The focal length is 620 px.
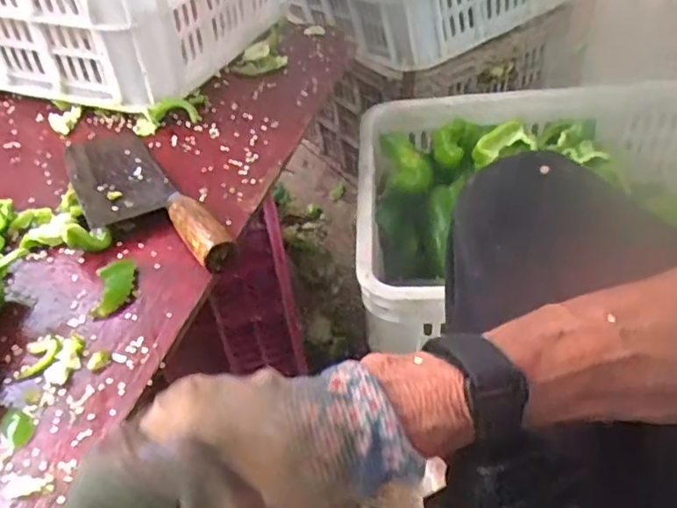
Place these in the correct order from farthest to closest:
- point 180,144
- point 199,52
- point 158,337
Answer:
point 199,52
point 180,144
point 158,337

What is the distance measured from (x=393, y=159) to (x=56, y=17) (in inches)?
14.91

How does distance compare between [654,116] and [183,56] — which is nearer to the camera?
[183,56]

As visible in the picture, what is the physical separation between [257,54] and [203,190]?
0.241 meters

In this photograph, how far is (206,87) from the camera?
2.302ft

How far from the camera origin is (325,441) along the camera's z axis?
0.233 m

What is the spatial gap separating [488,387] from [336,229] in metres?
0.773

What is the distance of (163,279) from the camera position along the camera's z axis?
489 millimetres

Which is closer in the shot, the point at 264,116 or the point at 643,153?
the point at 264,116

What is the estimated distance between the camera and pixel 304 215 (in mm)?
1045

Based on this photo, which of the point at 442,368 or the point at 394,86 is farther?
the point at 394,86

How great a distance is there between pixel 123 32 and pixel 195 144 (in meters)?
0.139

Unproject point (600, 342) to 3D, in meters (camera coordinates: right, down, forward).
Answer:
(0.116, 0.039, 0.274)

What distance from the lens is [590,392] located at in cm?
27.3

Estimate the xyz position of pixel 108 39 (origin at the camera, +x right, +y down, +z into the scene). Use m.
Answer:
(-0.237, -0.221, 0.636)

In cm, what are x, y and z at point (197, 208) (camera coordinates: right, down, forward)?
(-11.4, -3.6, 49.9)

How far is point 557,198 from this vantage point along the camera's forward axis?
0.398 m

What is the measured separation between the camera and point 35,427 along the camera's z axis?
1.319 ft

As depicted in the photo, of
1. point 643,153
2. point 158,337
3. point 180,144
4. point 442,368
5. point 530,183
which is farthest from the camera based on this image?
point 643,153

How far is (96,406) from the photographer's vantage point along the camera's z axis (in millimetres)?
408

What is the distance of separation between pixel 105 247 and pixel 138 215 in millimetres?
38

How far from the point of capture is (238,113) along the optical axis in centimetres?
65.4

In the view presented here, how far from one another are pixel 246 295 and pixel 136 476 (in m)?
0.382
